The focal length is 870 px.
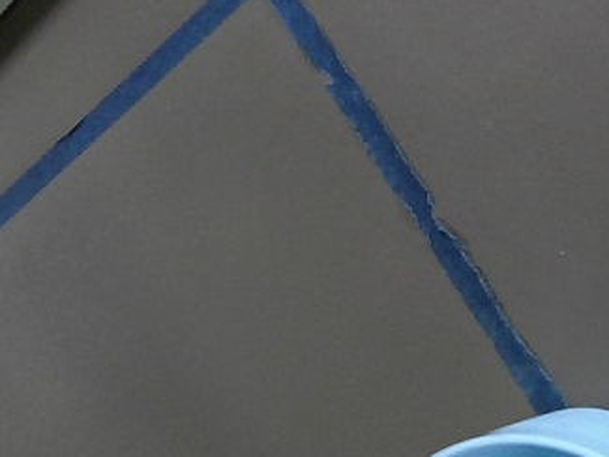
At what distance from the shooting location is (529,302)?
25.3 cm

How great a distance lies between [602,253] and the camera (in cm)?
24.2

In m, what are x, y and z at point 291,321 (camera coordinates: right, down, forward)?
(-0.004, 0.031, 0.290)

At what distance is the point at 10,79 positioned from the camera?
34.6 cm

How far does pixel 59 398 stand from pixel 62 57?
12.6cm

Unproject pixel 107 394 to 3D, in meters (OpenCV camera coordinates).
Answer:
(-0.071, 0.060, 0.326)

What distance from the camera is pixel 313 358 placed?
28.7cm

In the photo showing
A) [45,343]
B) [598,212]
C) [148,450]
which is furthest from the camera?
[45,343]

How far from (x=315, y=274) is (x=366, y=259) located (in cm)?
1.9

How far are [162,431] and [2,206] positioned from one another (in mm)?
108

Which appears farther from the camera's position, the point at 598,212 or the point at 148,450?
the point at 148,450

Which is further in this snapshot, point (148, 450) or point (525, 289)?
point (148, 450)

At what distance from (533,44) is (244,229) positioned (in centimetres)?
11.4

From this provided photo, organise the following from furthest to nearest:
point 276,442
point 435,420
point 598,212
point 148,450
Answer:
point 148,450 > point 276,442 > point 435,420 > point 598,212

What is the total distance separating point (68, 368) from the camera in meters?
0.334

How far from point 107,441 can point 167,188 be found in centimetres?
9.5

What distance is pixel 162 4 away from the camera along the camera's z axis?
1.028 feet

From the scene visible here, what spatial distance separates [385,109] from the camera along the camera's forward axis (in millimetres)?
274

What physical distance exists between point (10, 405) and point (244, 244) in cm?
12.1

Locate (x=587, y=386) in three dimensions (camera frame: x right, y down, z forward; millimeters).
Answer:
(82, 46, 245)

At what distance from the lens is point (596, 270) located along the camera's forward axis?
24.3 centimetres

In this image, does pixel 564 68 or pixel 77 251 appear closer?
pixel 564 68

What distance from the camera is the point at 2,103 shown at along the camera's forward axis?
1.140 feet
